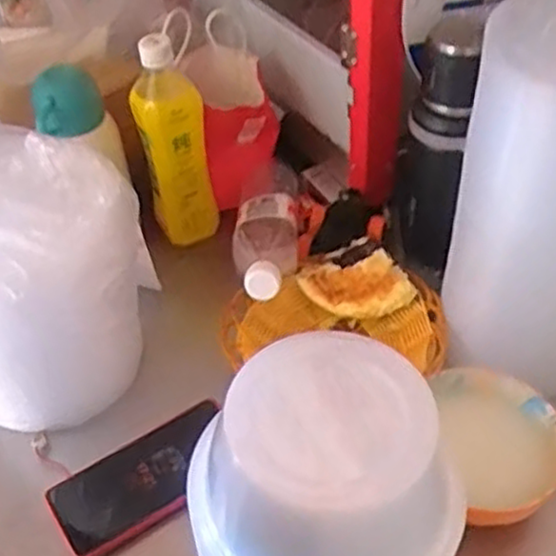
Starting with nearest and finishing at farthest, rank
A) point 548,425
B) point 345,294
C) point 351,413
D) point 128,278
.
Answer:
point 351,413 → point 548,425 → point 128,278 → point 345,294

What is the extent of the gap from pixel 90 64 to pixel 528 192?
0.545 meters

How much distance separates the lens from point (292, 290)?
722 millimetres

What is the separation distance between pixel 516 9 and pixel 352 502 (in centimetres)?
36.5

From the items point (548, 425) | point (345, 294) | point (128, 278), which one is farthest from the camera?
point (345, 294)

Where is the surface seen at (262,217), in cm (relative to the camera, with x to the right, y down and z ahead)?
(-1.6, -5.9, 71.9)

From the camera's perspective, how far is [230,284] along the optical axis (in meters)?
0.745

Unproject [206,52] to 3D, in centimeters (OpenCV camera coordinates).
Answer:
(-8.6, -26.8, 88.3)

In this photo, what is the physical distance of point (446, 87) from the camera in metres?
0.666

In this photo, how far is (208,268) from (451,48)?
334 mm

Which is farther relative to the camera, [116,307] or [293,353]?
[116,307]

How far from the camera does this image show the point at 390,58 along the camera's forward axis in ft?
2.375

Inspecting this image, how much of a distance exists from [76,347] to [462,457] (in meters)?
0.321

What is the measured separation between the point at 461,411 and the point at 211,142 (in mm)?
430

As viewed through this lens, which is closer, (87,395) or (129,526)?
(129,526)

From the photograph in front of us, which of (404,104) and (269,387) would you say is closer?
(269,387)

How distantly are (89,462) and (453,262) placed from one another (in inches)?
14.50

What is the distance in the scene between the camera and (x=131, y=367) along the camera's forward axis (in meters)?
0.683

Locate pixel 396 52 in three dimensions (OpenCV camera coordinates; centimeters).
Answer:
(11.3, -21.5, 71.8)

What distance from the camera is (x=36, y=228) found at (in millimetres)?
544

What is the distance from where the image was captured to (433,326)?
2.259 ft

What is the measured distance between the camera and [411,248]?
84.2 centimetres

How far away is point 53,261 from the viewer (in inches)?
21.28
